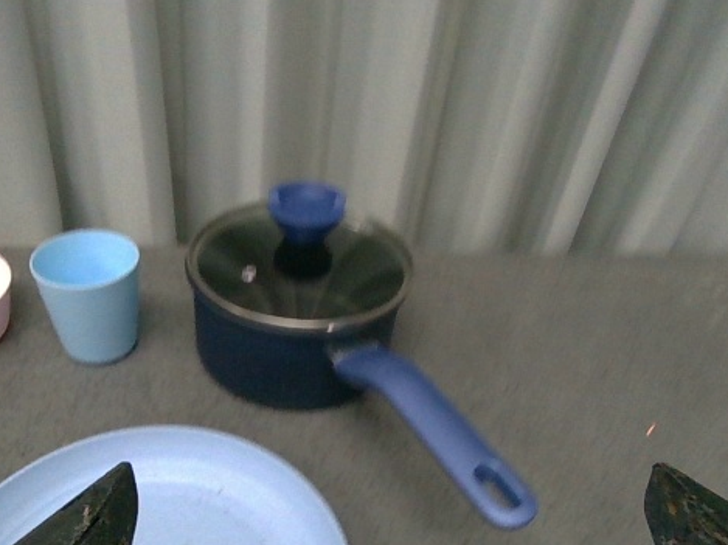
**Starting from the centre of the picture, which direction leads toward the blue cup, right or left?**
left

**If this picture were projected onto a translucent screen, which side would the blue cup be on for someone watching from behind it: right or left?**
right

